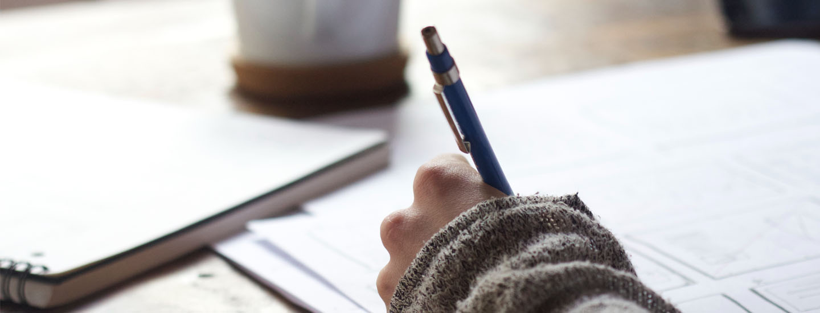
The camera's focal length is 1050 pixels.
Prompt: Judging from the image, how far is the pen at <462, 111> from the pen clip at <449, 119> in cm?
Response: 0.8

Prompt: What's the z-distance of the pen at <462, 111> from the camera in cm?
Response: 42.5

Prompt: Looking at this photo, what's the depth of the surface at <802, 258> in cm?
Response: 49.4

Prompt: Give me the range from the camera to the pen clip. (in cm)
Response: 43.1

